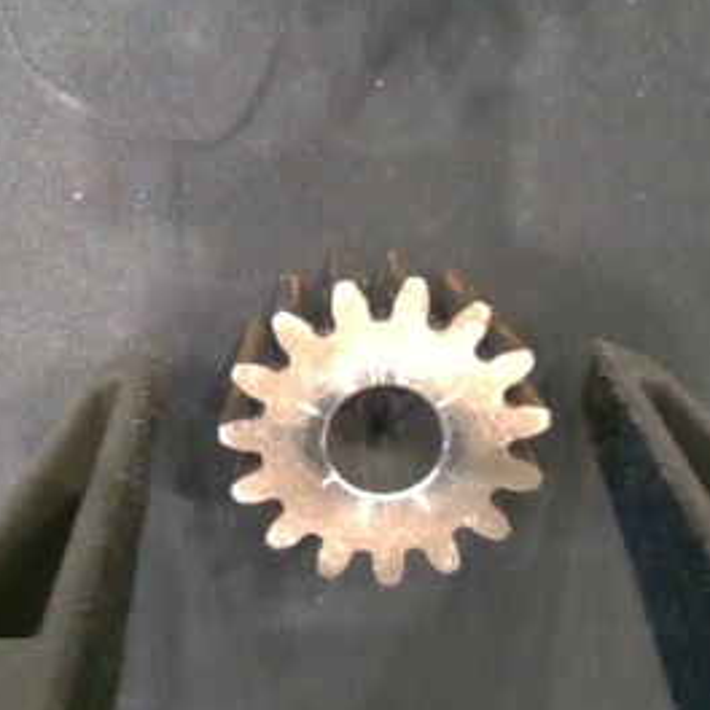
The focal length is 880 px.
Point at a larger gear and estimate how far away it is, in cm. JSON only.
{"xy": [396, 356], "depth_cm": 10.3}
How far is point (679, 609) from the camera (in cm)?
9.2
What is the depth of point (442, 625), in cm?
14.7
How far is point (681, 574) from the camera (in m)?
0.09
